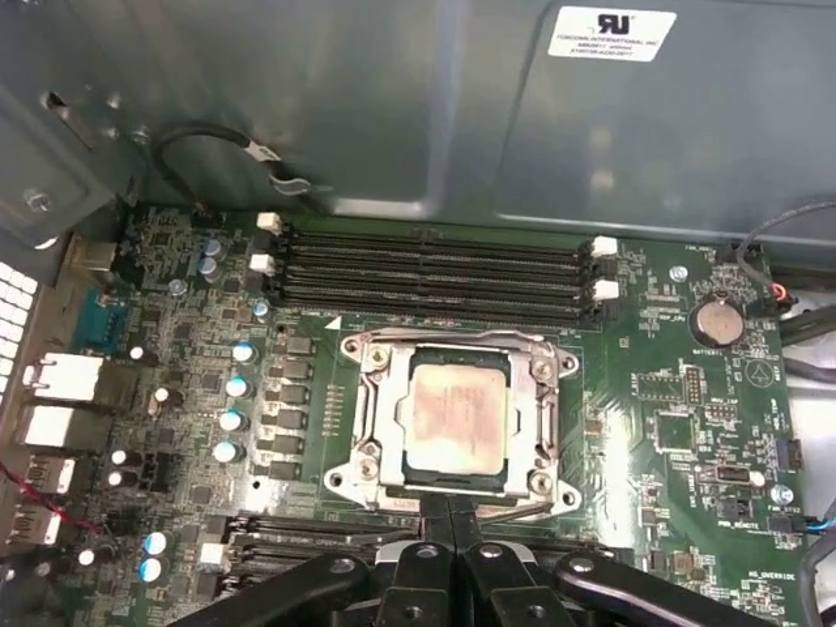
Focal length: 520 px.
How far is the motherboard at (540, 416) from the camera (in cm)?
22.1
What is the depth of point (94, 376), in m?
0.192
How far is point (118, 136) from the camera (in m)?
0.190
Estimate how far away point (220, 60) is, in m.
0.164
